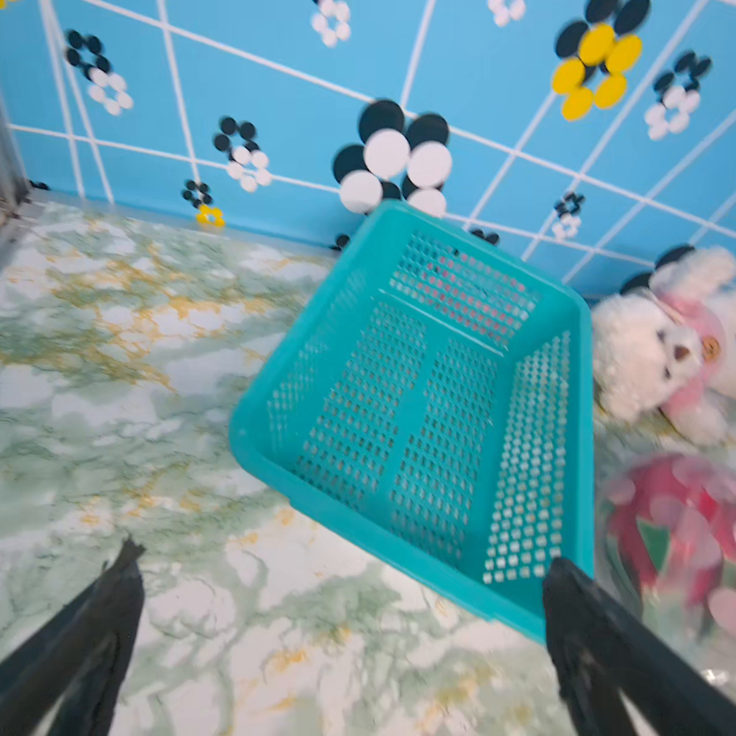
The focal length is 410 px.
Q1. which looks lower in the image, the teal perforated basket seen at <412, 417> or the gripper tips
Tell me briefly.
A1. The gripper tips are lower in the image.

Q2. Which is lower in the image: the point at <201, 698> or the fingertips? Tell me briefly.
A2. The point at <201, 698> is lower in the image.

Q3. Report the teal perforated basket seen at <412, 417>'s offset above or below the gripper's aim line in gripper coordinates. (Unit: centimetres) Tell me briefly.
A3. Move 18 centimetres down.

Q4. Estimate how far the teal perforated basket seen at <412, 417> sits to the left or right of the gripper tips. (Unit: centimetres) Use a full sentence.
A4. For the fingers to line up with the teal perforated basket seen at <412, 417>, the hand should shift 8 centimetres right.

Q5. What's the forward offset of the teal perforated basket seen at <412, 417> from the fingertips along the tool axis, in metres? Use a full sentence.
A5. Measured along the approach axis, the fingertips are short of the teal perforated basket seen at <412, 417> by 0.30 metres.

